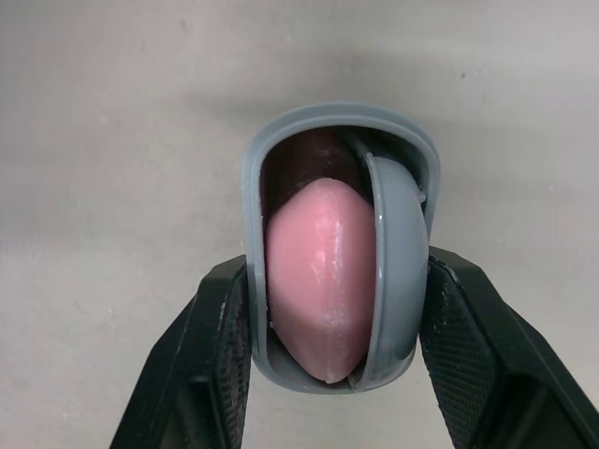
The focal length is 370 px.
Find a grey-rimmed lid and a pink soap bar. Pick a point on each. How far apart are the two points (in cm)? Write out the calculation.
Grey-rimmed lid: pixel (410, 154), depth ~ 8.7 cm
Pink soap bar: pixel (321, 236), depth ~ 7.0 cm
Difference in the image plane ~ 2.9 cm
Depth difference = 8.7 - 7.0 = 1.7 cm
Total distance = sqrt(difference in the image plane**2 + depth difference**2) = sqrt(2.9**2 + 1.7**2) = 3.4 cm
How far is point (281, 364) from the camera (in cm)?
8.5
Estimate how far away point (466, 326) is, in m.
0.065
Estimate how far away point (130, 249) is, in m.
0.165
